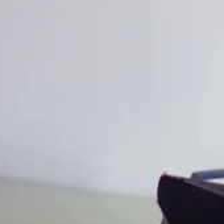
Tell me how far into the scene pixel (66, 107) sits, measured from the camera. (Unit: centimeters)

79.5 centimeters

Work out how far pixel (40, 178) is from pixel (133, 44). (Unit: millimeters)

453 millimeters

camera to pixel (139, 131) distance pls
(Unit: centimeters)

82.9 centimeters

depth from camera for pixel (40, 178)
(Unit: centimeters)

80.5 centimeters

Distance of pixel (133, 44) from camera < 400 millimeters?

nope

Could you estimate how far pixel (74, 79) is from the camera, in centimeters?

78.9 centimeters

